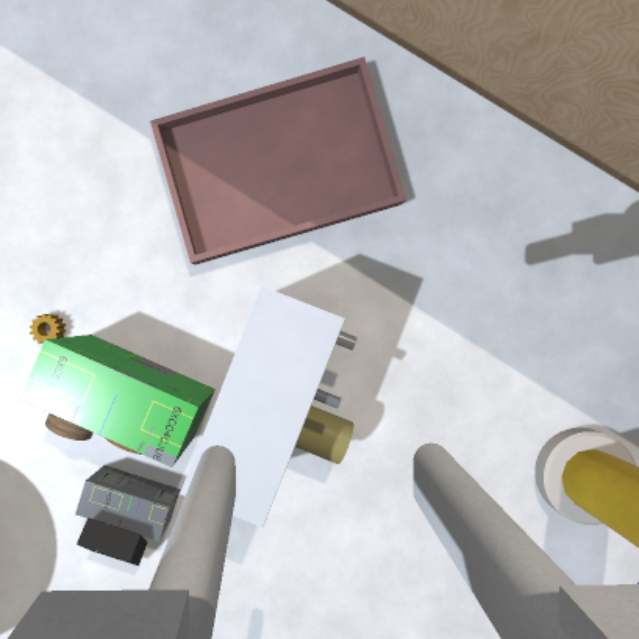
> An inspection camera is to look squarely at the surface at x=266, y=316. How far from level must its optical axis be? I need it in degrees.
90°
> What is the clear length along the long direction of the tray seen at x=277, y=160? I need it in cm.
20.5 cm
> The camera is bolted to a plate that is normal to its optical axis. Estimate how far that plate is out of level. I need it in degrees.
4°
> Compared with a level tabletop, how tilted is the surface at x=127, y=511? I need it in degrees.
0°
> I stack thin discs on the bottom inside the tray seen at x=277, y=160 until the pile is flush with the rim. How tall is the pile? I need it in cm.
1.8 cm
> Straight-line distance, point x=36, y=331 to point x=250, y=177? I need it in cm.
26.3 cm
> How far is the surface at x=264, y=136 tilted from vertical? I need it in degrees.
90°
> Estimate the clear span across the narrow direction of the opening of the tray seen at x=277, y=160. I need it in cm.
13.3 cm
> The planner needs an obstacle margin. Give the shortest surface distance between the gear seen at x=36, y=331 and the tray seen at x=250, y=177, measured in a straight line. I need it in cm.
14.6 cm
